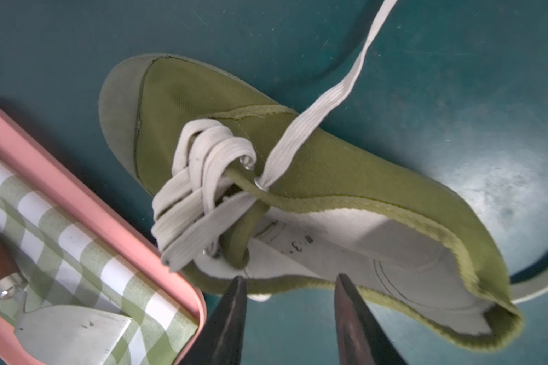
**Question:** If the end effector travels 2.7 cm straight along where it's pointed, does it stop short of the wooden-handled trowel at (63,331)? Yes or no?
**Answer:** yes

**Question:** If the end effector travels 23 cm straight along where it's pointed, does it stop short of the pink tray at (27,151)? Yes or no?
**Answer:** no

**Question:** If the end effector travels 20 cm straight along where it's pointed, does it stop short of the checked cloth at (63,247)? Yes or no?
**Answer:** no

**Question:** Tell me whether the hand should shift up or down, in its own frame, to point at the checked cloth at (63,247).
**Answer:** down

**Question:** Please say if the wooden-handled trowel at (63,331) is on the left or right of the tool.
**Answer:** left

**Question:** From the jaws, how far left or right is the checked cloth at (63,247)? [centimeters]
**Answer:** left 20.0 cm

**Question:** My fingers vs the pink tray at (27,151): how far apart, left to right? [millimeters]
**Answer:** left 238 mm

